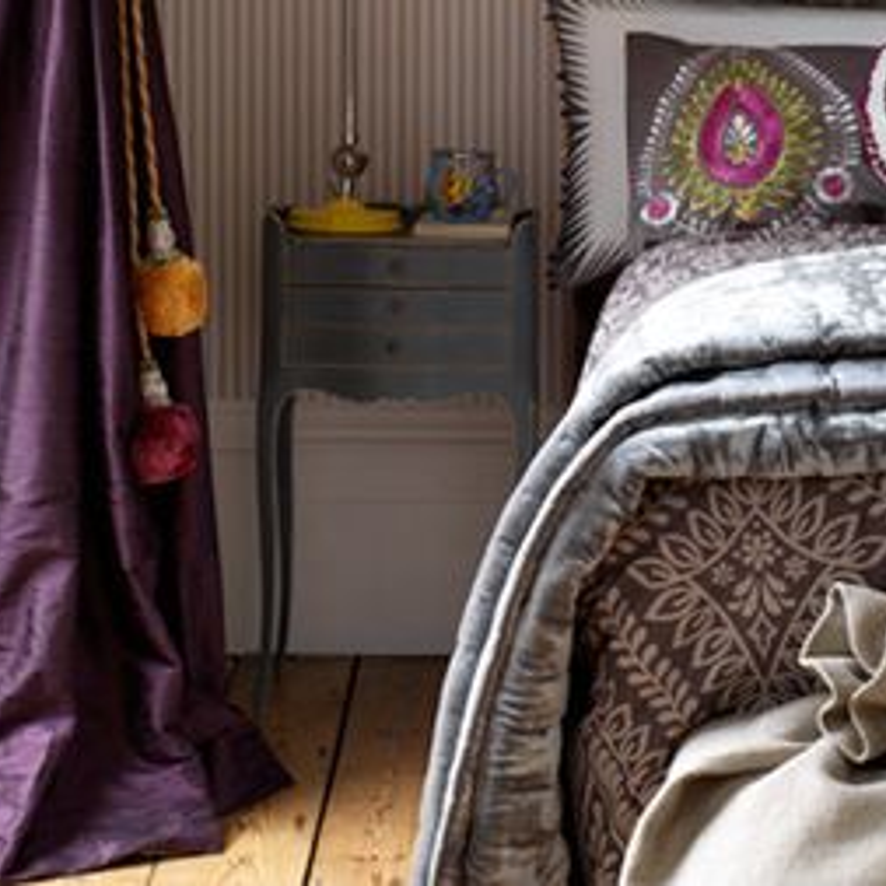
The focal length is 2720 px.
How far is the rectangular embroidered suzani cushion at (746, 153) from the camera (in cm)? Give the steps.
Edges: (637, 156), (859, 156)
Actual span ≈ 26.4 cm
Span in the image = 859 − 637 = 222 px
Depth = focal length × actual span ÷ span in the image = 2720 × 26.4 ÷ 222 = 323.5 cm
